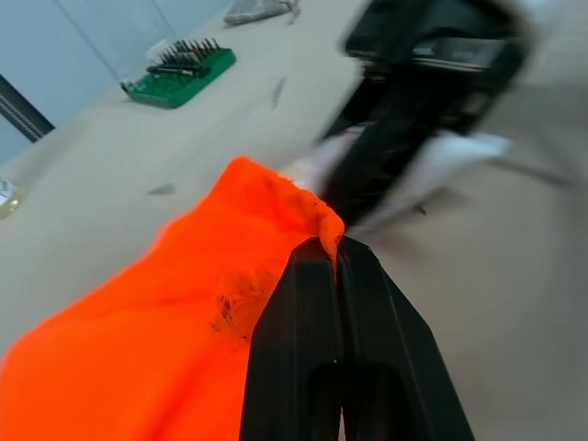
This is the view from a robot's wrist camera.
Prompt: Not the pixel distance, the real one: how far is the surface at (384, 214) from the surface at (64, 347)? Use centimetres. Roughly is fine.
Response: 17 centimeters

Prompt: How far is the surface at (476, 121) located from the surface at (366, 284)? Use centimetres. Roughly is fine.
Response: 11 centimeters

Prompt: Please report the distance between the lens and the surface at (293, 277). Use centimetres. Roughly is fine.
Response: 7 centimeters

